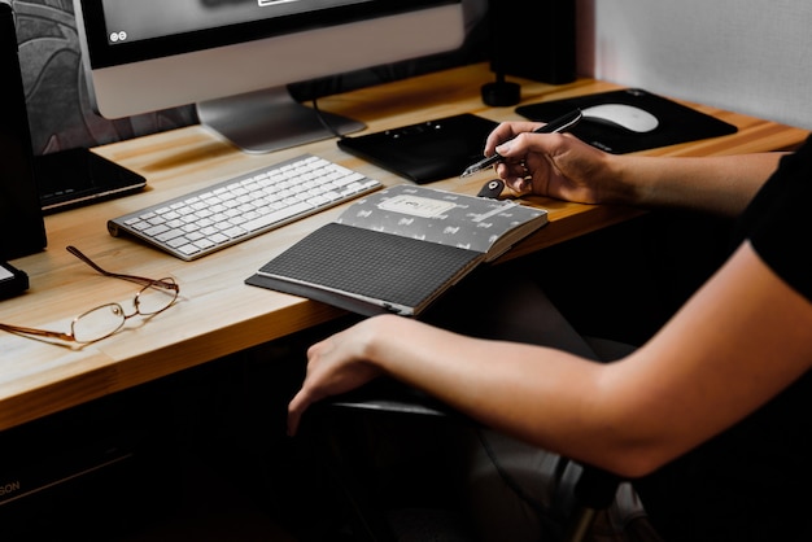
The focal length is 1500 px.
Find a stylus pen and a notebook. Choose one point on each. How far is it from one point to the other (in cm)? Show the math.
Stylus pen: pixel (545, 129), depth ~ 143.3 cm
Notebook: pixel (398, 248), depth ~ 128.0 cm
Difference across the image ~ 18.1 cm
Depth difference = 143.3 - 128.0 = 15.3 cm
Distance = sqrt(difference across the image**2 + depth difference**2) = sqrt(18.1**2 + 15.3**2) = 23.7 cm
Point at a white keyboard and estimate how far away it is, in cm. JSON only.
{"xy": [243, 206], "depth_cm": 137.3}
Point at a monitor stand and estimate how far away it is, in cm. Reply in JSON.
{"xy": [270, 121], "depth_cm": 162.4}
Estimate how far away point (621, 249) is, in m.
1.784
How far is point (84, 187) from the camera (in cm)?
145.1
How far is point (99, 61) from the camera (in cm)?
142.6
